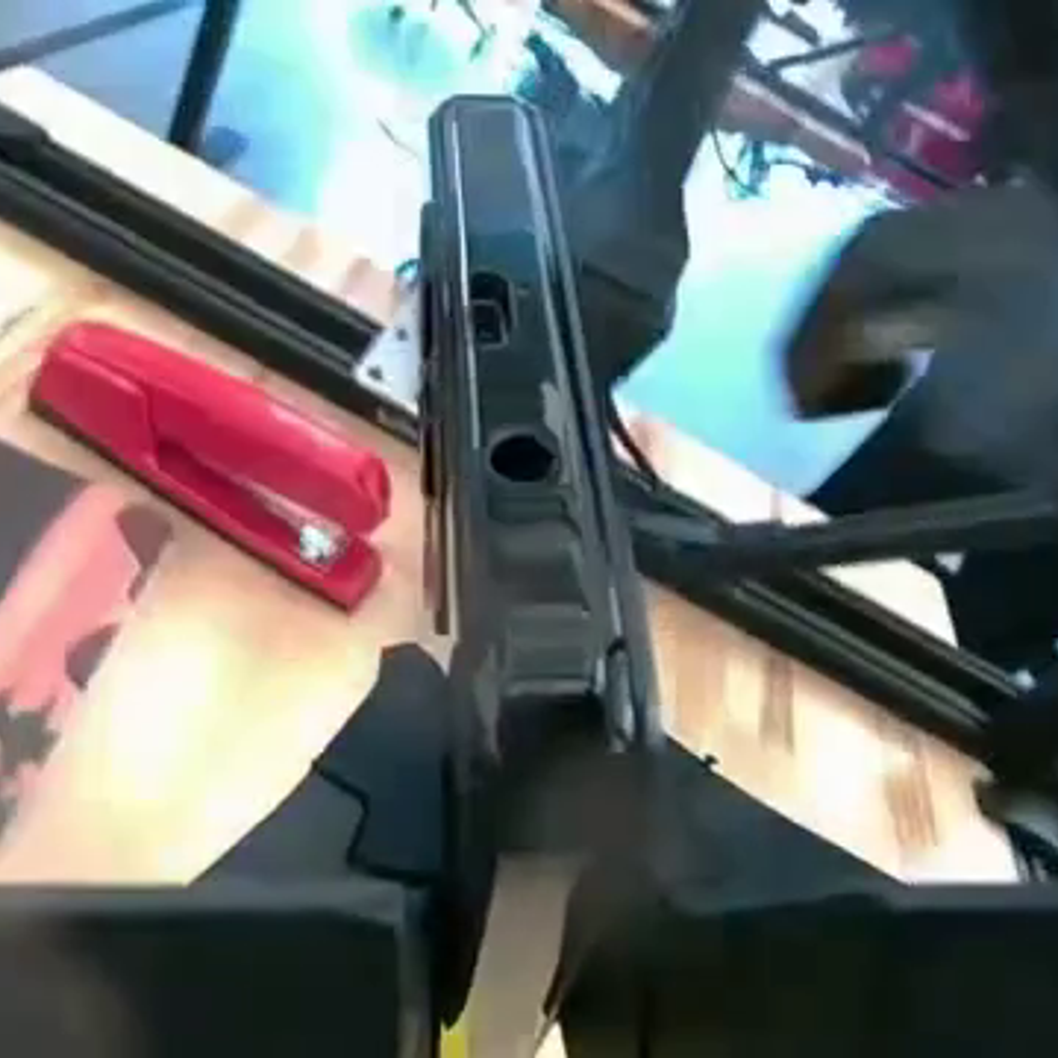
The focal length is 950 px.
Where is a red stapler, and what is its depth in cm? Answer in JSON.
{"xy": [221, 462], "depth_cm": 45.0}
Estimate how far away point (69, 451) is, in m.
0.456
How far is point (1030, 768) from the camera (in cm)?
57.3
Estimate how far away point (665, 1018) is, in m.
0.063
